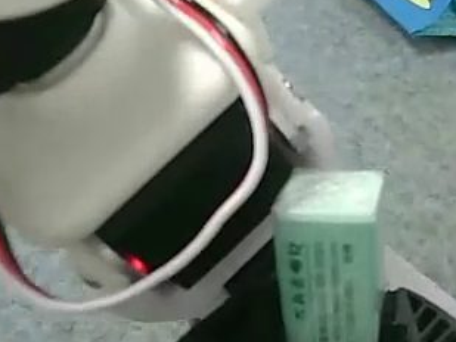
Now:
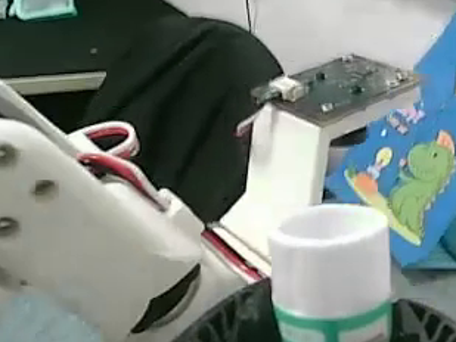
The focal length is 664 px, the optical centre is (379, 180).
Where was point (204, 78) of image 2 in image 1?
out of view
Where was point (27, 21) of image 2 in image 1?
out of view
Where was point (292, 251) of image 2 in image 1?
moved
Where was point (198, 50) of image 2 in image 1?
out of view
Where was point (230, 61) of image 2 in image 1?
out of view
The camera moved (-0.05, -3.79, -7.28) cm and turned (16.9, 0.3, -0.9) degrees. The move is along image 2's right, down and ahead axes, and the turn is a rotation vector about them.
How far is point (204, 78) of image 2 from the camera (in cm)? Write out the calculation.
In image 1: out of view, so can't triangulate
Depth by eye ≈ 95.3 cm
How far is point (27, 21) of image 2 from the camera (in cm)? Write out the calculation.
In image 1: out of view, so can't triangulate
Depth by eye ≈ 149.8 cm
